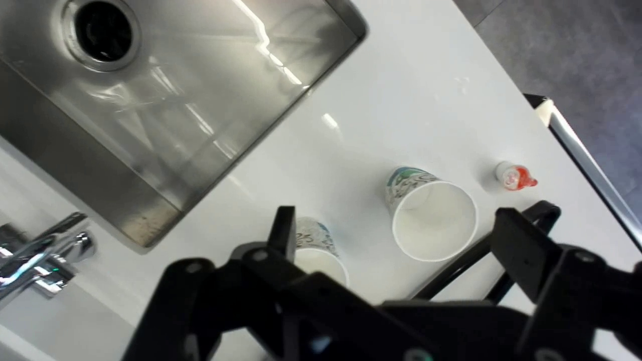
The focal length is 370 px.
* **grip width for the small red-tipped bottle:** 33 millimeters.
